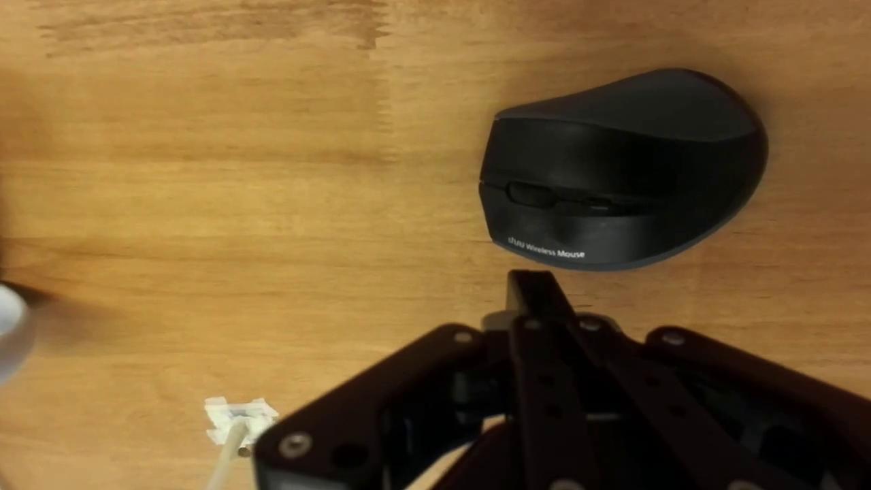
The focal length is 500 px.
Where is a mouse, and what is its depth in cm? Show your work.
Position in the image: (624, 165)
Opposite edges: (601, 86), (648, 264)
Apparent size = √((648 - 601)² + (264 - 86)²) = 184 px
Real size ≈ 6.5 cm
Depth = focal length × real size / apparent size = 500 × 6.5 / 184 = 17.7 cm
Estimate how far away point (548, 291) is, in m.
0.149
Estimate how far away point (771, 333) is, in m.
0.230
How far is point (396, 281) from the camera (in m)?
0.234
